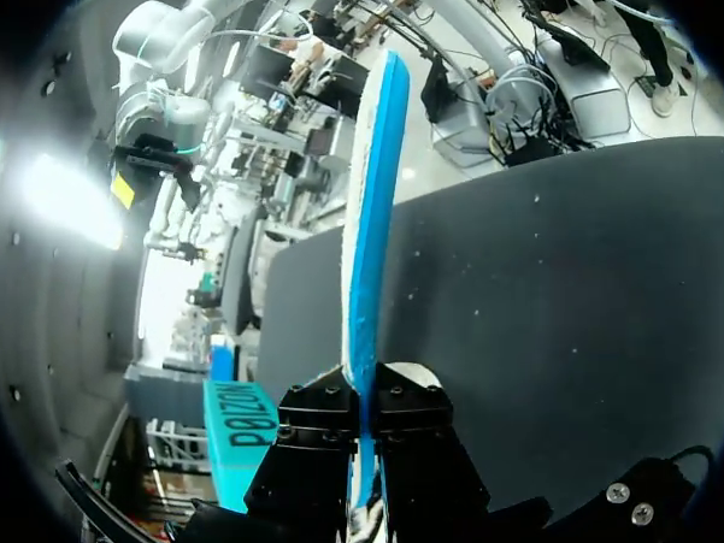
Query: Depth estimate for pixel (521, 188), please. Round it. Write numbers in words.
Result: seventeen centimetres
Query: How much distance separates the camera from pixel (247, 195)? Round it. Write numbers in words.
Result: three hundred seventy centimetres
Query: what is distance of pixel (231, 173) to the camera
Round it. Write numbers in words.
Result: three hundred six centimetres
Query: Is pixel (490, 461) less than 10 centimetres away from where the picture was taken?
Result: no
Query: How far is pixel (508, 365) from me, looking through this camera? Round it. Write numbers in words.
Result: fifteen centimetres
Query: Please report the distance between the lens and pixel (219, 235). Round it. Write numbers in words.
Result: three hundred eighty centimetres
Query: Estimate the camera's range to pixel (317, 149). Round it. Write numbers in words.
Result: one hundred seventy-three centimetres
